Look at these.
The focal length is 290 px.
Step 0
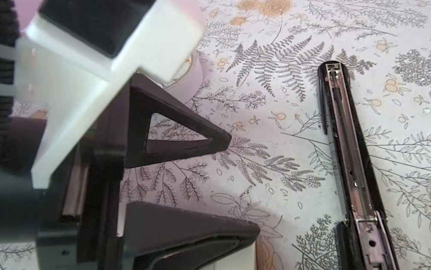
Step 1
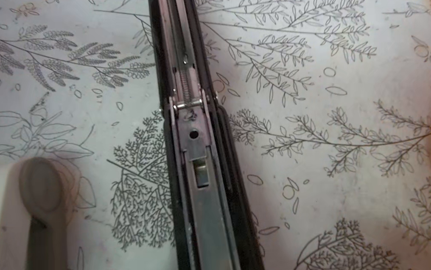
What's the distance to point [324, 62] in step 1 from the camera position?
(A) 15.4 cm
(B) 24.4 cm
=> A
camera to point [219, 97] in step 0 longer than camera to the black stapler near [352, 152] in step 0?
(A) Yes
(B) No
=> A
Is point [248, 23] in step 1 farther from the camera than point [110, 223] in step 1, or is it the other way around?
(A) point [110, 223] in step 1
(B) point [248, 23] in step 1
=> B
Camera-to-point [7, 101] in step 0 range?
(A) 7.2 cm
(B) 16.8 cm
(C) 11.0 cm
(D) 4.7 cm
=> C
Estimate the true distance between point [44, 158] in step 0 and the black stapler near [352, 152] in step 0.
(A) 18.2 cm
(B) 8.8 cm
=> A
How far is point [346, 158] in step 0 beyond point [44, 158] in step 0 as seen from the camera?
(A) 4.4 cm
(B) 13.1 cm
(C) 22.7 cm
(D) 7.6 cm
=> D
